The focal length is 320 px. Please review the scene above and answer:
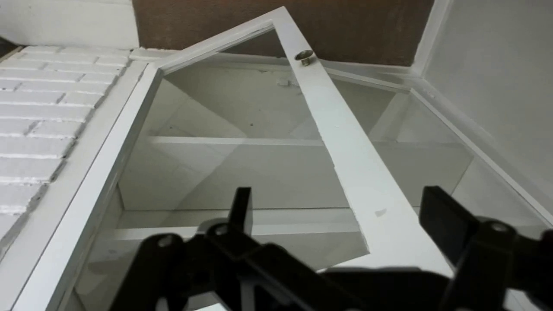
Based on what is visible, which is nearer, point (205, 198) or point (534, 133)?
point (534, 133)

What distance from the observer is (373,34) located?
1.190m

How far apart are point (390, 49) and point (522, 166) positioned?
2.189ft

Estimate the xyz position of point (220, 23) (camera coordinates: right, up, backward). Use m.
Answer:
(-0.211, 0.484, -1.139)

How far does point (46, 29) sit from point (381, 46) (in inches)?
47.92

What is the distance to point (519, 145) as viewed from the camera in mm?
757

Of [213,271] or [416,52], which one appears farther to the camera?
[416,52]

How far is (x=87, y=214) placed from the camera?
1.737ft

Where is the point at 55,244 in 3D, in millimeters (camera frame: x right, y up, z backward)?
(-337, -131, -478)

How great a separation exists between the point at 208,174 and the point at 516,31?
2.804ft

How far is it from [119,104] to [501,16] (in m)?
1.021

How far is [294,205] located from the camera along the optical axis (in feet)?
3.259

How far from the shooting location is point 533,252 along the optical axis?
11.0cm

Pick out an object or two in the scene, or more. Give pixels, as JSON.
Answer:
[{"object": "round metal knob", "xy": [304, 57]}]

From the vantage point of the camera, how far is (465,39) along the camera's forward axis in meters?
0.954

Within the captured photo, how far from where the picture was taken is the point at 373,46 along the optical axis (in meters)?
1.218

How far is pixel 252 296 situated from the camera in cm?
9.9

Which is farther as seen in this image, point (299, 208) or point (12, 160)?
point (299, 208)
